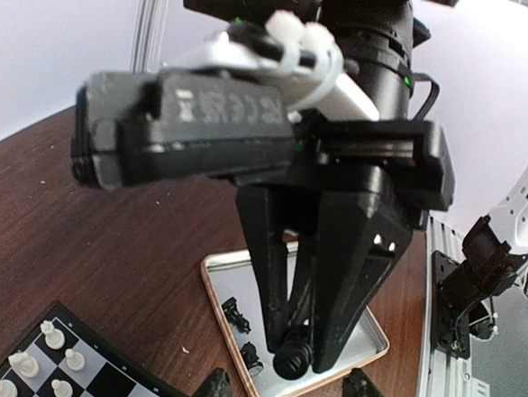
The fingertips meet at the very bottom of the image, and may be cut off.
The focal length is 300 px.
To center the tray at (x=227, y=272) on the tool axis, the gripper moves 0.067m left and 0.097m down.
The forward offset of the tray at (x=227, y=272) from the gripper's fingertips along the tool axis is 0.215m.
